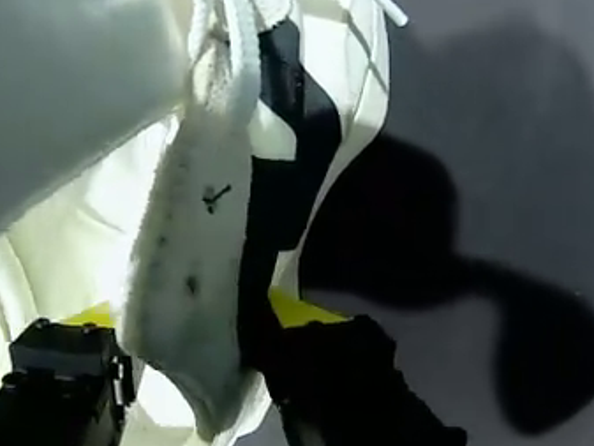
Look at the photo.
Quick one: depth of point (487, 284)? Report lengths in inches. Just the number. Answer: 6.1
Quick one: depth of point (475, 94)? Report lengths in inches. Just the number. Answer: 5.7
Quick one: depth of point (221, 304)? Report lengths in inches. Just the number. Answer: 3.4
